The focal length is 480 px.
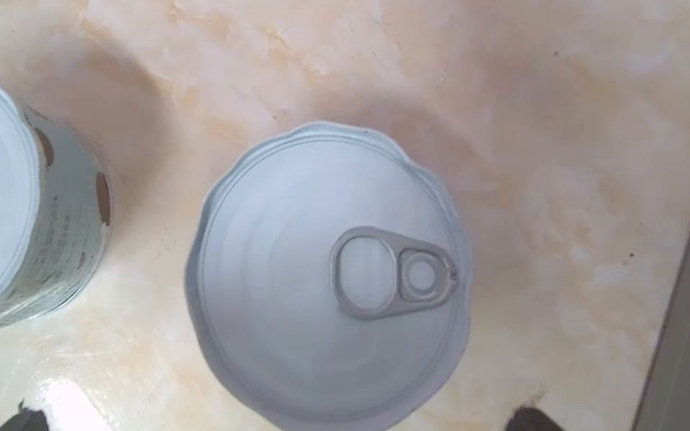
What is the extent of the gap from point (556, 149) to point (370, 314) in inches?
4.72

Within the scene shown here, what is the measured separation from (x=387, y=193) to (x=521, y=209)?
90 mm

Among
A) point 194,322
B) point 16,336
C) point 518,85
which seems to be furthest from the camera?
point 518,85

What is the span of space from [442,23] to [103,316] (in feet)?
0.57

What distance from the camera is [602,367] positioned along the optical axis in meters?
0.20

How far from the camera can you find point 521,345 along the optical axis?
198 millimetres

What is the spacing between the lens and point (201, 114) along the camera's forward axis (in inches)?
7.25

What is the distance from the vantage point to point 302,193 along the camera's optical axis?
5.04 inches

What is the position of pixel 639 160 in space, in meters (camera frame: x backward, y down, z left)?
(-0.211, -0.022, -0.115)

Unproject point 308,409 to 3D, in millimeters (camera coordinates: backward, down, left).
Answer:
(-125, 44, 10)

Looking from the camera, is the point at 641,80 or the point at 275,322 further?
the point at 641,80

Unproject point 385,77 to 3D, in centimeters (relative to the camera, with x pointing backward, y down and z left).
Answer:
(-19.7, -5.3, -1.5)

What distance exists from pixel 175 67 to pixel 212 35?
20mm

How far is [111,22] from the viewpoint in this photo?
18.1 cm

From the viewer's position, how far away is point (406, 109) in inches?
7.78

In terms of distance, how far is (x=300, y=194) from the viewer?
0.420 feet

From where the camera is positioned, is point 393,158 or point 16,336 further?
point 16,336

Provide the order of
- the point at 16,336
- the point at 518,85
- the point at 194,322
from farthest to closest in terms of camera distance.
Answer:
the point at 518,85
the point at 16,336
the point at 194,322

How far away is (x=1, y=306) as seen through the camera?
0.393ft

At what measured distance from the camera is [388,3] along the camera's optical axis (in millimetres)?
200

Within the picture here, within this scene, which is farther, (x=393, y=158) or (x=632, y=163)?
(x=632, y=163)

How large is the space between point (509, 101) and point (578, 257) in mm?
62

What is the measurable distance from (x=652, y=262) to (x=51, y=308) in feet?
0.75
